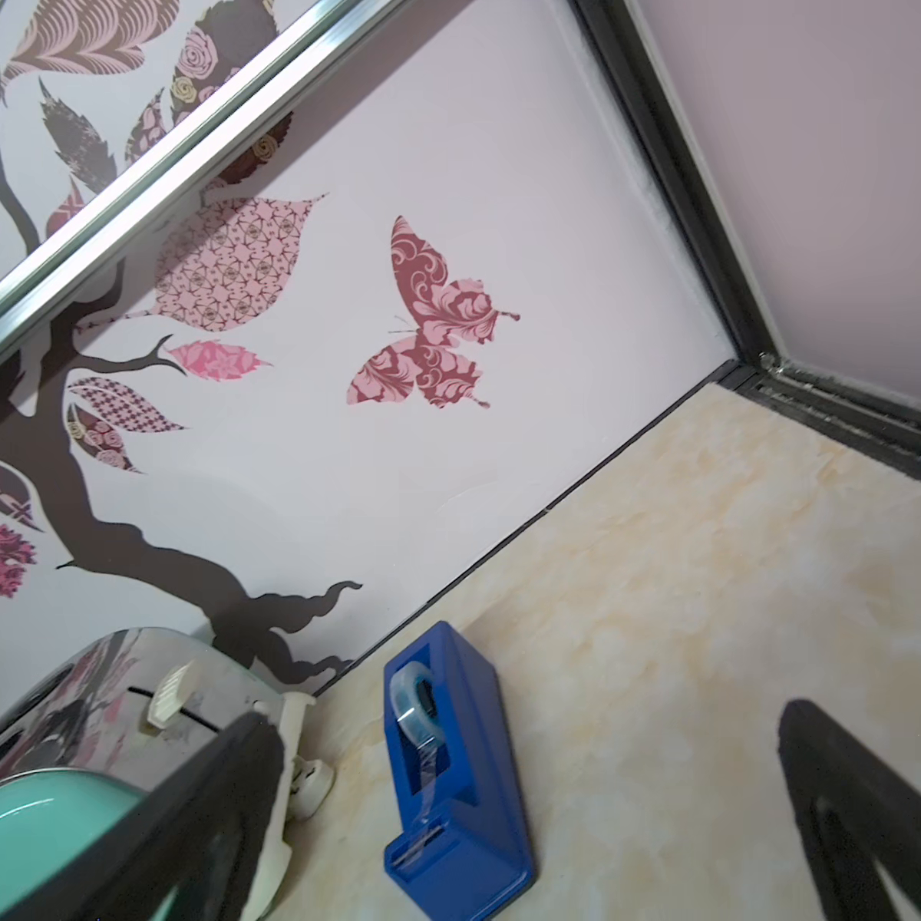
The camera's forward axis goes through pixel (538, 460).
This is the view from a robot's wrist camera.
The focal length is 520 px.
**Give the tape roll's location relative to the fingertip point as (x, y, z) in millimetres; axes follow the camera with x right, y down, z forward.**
(-77, 97, 242)

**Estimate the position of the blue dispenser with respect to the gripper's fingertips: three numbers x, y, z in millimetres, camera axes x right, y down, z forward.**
(-35, 154, 172)

